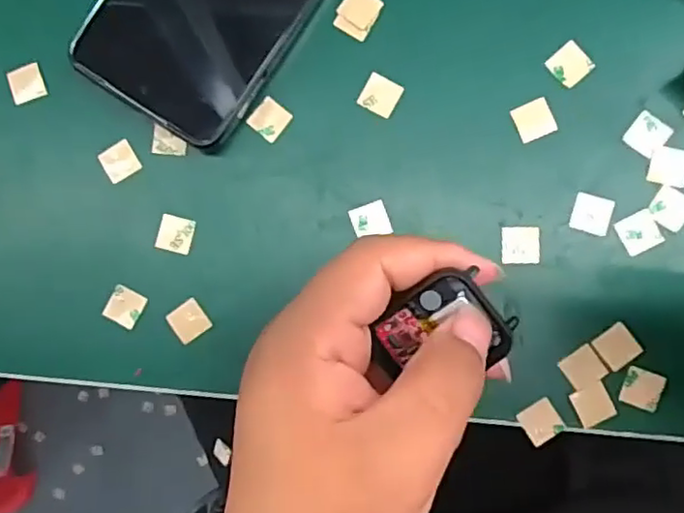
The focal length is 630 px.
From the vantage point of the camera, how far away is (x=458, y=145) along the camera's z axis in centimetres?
27.4

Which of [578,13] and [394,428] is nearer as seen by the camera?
[394,428]

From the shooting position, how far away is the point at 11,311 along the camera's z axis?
27.9cm

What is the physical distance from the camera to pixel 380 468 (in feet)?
0.59

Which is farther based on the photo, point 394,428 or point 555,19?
point 555,19

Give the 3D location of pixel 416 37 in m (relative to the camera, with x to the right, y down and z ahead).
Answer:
(0.032, -0.095, 0.275)

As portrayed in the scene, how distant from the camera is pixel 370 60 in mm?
275

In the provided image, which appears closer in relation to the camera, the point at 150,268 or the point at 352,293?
the point at 352,293

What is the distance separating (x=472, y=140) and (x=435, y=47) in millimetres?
43

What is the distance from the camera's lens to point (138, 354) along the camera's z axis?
275 millimetres

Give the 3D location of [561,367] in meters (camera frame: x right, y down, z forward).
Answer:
(0.092, 0.047, 0.269)

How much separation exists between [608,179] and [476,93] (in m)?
0.07

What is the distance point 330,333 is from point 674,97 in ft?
0.61

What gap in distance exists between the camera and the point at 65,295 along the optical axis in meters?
0.28

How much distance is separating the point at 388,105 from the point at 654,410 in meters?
0.17

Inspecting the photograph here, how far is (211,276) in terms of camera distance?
0.28m

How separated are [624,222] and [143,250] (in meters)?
0.21

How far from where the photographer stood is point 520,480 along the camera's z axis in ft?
1.02

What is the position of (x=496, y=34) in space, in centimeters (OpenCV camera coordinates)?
(6.6, -9.5, 27.4)

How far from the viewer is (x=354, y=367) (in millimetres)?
202

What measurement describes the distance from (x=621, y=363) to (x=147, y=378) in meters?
0.20
